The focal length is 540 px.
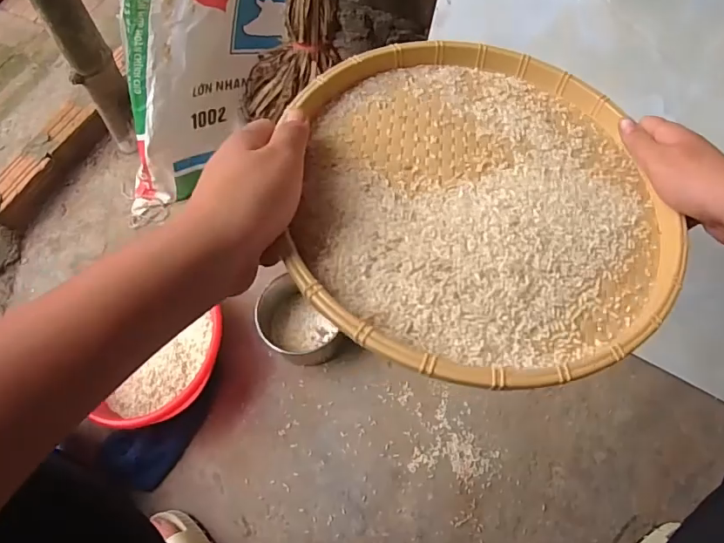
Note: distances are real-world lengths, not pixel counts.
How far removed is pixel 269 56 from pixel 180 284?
66.4 cm

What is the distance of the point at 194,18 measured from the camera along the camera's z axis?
69.6 cm

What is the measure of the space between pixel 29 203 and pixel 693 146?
1.04 meters

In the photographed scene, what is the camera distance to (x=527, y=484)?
635 mm

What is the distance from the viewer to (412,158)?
0.34 meters

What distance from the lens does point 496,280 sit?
0.29 m

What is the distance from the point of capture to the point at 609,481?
2.047ft

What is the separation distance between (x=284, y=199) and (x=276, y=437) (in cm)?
49.1

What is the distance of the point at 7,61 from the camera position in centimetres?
113.1

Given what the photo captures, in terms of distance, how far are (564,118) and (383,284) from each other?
202mm

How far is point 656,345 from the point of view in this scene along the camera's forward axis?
67.3 centimetres

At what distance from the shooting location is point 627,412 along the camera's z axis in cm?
66.1

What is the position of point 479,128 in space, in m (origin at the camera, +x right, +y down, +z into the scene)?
(0.080, -0.100, 0.358)

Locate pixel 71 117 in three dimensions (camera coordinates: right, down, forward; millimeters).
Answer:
(-593, -316, 945)

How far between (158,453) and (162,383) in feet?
0.32

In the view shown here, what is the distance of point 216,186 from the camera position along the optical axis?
0.26 meters

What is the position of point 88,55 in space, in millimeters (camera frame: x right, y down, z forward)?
(-433, -340, 715)

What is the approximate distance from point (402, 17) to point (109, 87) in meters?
0.52
